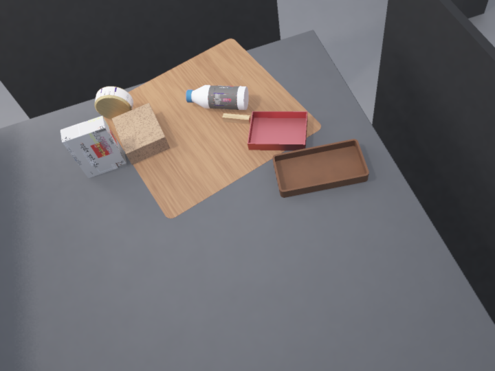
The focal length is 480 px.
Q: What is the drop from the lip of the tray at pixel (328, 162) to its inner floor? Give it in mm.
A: 18
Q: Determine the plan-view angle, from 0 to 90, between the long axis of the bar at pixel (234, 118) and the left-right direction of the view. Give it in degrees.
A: 13
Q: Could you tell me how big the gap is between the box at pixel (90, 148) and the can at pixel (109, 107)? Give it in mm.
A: 99
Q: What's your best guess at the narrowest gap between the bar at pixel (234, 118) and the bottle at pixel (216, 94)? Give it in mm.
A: 13
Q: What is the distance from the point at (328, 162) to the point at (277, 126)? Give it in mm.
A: 151
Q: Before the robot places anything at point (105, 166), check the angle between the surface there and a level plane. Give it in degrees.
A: 90
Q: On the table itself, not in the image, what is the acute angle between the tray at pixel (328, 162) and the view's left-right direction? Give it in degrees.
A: 8
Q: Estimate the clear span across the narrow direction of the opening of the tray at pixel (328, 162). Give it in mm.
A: 87
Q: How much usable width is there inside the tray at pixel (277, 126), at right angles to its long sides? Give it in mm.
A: 89
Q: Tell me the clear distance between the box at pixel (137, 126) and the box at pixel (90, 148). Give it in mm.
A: 6
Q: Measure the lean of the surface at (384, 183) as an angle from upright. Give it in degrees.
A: 90
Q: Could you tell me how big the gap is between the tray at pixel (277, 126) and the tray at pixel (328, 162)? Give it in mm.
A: 10
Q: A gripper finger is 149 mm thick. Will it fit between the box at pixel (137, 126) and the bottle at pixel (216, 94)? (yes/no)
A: no
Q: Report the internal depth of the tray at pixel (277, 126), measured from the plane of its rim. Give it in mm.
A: 21
